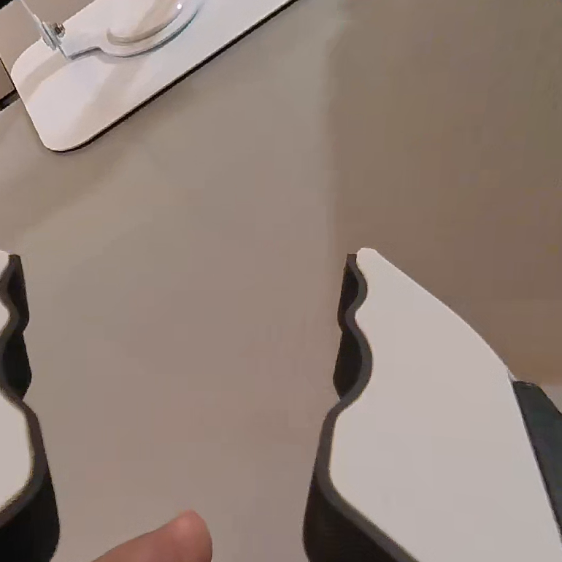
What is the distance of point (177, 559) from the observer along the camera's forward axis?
0.173 meters

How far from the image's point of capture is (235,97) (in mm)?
354

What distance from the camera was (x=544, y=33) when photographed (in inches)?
12.07

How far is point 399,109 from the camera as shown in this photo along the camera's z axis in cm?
30.7

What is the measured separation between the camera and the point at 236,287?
10.77 inches

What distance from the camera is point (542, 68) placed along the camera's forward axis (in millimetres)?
295

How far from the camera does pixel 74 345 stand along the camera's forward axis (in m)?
0.282

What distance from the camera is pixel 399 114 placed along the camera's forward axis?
0.305 meters

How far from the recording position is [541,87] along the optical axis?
289 mm
